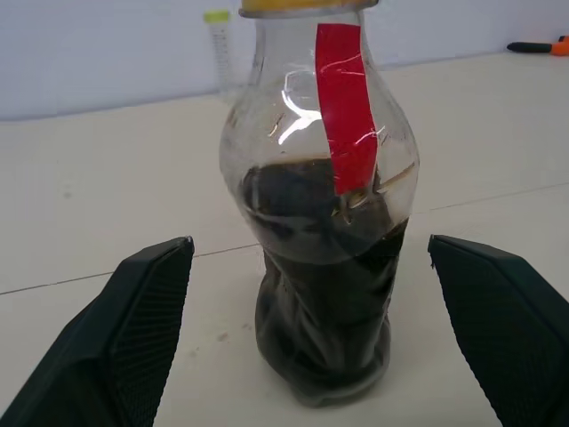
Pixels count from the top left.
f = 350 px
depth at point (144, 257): 78 millimetres.
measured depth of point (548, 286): 67 millimetres.
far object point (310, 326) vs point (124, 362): Point (310, 326).
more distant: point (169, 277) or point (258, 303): Point (258, 303).
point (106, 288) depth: 68 millimetres.
